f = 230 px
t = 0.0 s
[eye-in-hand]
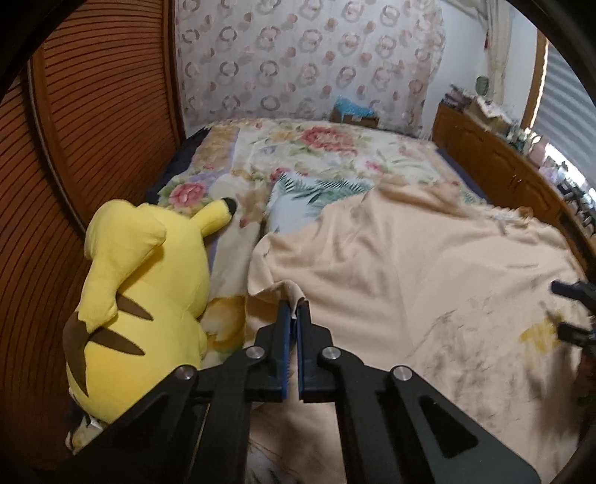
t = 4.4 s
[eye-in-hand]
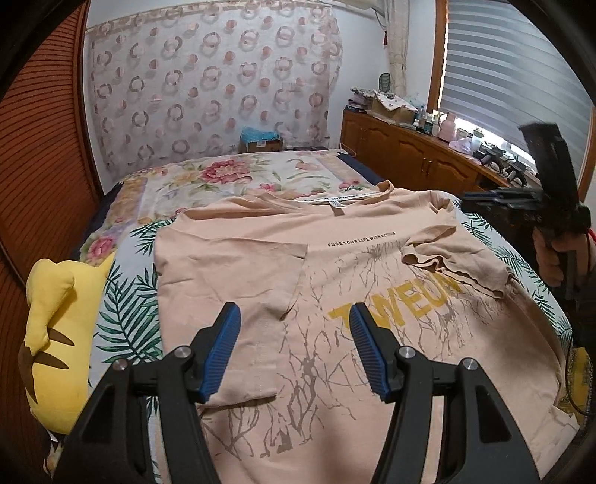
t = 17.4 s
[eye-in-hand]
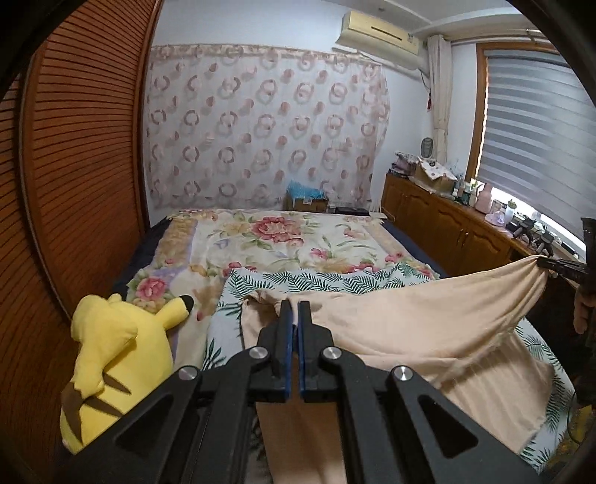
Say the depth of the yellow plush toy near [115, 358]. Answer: about 28.1 cm
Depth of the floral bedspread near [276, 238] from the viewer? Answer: about 113.6 cm
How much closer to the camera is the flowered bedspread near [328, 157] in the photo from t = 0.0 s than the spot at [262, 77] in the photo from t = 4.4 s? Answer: 65.6 cm
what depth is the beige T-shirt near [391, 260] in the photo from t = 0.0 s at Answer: about 18.5 cm
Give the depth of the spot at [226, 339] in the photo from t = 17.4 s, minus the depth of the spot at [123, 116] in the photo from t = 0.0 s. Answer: -19.5 cm
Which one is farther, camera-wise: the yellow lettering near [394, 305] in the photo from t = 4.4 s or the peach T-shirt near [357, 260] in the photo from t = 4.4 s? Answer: the peach T-shirt
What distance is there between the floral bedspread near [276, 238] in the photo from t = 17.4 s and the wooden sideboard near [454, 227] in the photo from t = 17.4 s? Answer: about 128.3 cm
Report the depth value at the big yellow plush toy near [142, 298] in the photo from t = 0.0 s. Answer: about 26.2 cm
